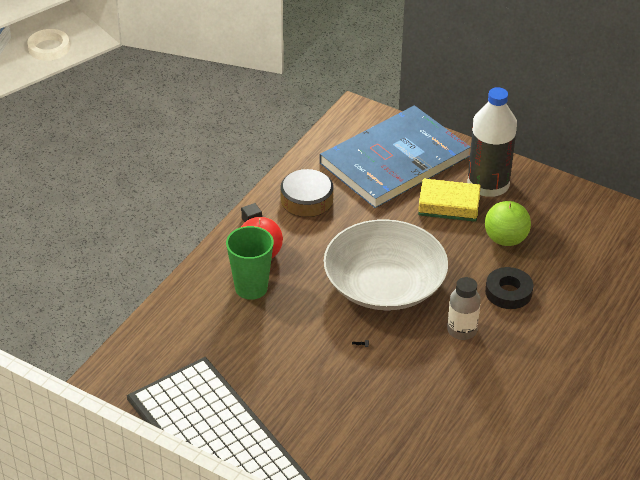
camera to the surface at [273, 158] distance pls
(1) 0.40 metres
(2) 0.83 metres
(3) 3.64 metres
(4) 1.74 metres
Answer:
3
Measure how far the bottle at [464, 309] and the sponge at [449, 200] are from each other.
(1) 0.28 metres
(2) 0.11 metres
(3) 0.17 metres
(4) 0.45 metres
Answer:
1
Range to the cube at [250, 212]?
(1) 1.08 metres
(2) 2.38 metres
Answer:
2
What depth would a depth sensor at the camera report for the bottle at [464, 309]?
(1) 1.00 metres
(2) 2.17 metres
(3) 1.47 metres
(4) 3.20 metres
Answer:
2
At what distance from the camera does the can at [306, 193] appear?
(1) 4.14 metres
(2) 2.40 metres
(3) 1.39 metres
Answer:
2
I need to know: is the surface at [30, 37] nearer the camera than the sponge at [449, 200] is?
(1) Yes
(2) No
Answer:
2
